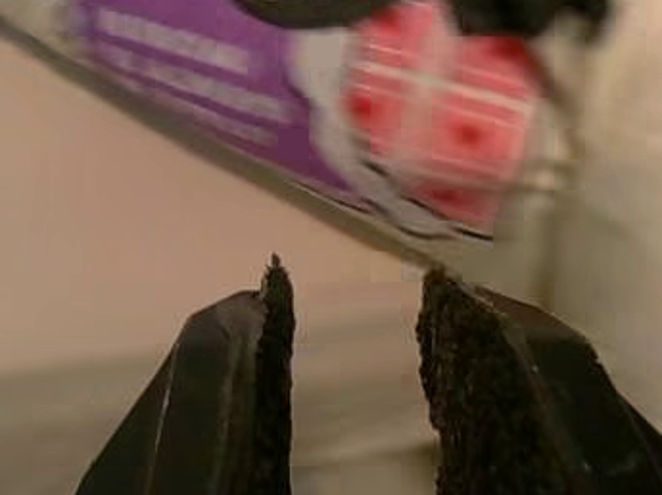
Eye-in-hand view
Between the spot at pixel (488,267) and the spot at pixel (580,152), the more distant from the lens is the spot at pixel (488,267).
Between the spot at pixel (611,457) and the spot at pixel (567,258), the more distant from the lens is the spot at pixel (567,258).
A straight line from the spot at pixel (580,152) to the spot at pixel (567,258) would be 4.5 cm long.
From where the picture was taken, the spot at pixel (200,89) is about 28.7 cm away.
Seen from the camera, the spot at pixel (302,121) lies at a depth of 27.7 cm.
